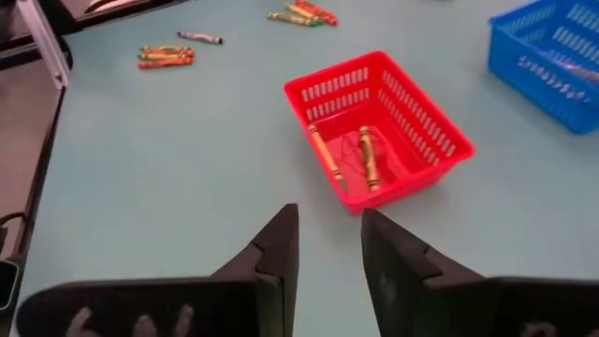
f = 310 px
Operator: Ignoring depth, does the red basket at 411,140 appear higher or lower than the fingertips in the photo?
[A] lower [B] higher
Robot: [B] higher
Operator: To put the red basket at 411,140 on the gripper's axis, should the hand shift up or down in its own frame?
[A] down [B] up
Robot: [A] down
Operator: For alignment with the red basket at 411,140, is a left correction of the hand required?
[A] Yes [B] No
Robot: [B] No
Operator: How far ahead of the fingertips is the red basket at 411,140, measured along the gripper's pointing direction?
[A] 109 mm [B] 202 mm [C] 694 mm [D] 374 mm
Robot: [B] 202 mm
